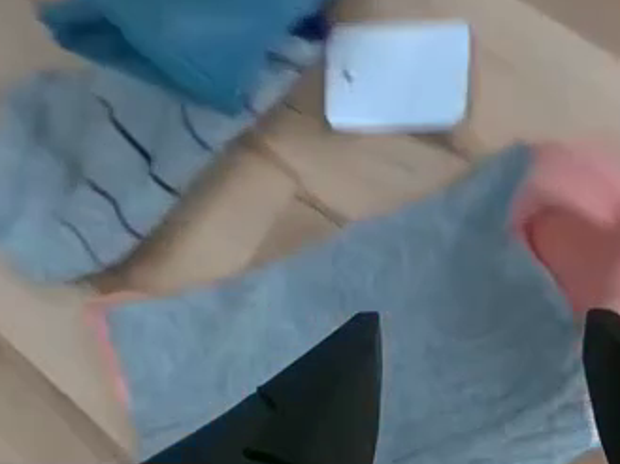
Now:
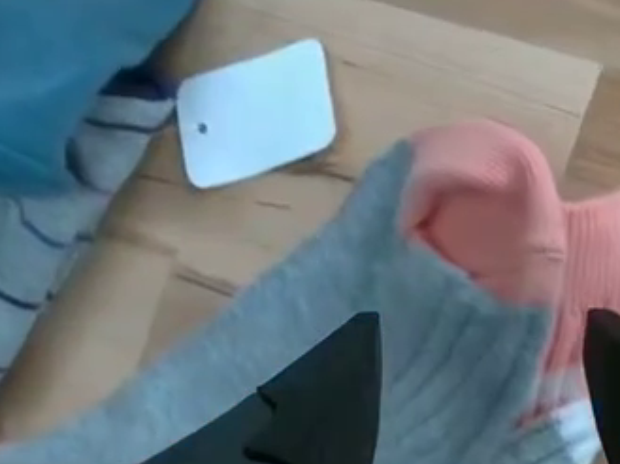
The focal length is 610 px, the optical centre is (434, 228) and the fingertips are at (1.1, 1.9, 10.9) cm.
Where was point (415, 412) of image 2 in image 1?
[486, 370]
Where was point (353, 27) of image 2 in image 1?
[500, 19]
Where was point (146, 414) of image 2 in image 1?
[252, 303]
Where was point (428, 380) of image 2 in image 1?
[500, 350]
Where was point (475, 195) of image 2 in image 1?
[578, 219]
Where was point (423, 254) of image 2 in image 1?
[520, 250]
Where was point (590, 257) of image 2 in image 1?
out of view
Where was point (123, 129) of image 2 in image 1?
[281, 62]
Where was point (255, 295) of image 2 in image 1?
[363, 232]
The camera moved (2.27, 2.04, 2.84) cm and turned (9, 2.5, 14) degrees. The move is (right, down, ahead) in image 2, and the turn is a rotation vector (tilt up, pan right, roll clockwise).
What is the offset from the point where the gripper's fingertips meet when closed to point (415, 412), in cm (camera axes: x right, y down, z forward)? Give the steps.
Same point in image 1: (486, 370)
Lens distortion: small
Without the rotation = (486, 370) rotated by (-9, -2.5, -14) degrees = (508, 459)
Parallax in x = 508 − 415 = 93 px
Pixels from centre = 508 − 434 = 74 px
Depth = (focal length × move right − pixels from centre × move ahead) / parallax = (610 × 2.27 − 74 × 2.84) / 93 = (1384.7 − 210.16) / 93 = 1174.54 / 93 = 12.6 cm
Right of the camera = (x − centre x) × depth / focal length = (415 − 434) × 12.6 / 610 = -0.4 cm
Down from the camera = (y − centre y) × depth / focal length = (412 − 228) × 12.6 / 610 = 3.8 cm
From the fingertips = (right, down, depth) − fingertips = (-0.4, 3.8, 12.6) − (1.1, 1.9, 10.9) = (-1.5, 1.9, 1.7) cm
Would the fingertips close on that exact spot? no
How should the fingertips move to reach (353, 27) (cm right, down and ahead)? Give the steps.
Same point in image 1: (500, 19)
Lens distortion: small
Without the rotation = (500, 19) rotated by (-9, -2.5, -14) degrees = (432, 115)
Parallax in y = 115 − 27 = 88 px
Pixels from centre = 115 − 228 = -113 px
Depth = (focal length × move down − pixels from centre × move ahead) / parallax = (610 × 2.04 − (-113) × 2.84) / 88 = (1244.4 − (-320.92)) / 88 = 1565.32 / 88 = 17.8 cm
Right of the camera = (x − centre x) × depth / focal length = (353 − 434) × 17.8 / 610 = -2.4 cm
Down from the camera = (y − centre y) × depth / focal length = (27 − 228) × 17.8 / 610 = -5.9 cm
From the fingertips = (right, down, depth) − fingertips = (-2.4, -5.9, 17.8) − (1.1, 1.9, 10.9) = (-3.5, -7.8, 6.9) cm
Would the fingertips close on that exact spot? no
